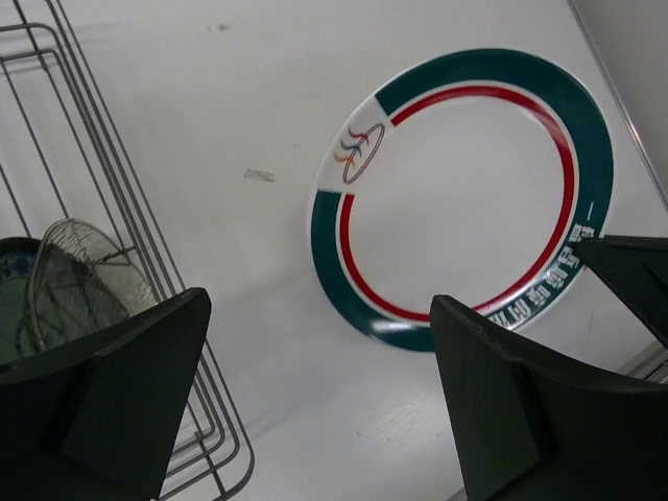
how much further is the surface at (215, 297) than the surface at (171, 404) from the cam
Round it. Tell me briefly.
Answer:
The front-to-back separation from the surface at (171, 404) back to the surface at (215, 297) is 26 centimetres.
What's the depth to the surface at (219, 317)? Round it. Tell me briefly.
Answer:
The surface at (219, 317) sits 38 centimetres from the camera.
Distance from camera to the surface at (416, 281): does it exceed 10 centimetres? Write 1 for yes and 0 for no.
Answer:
1
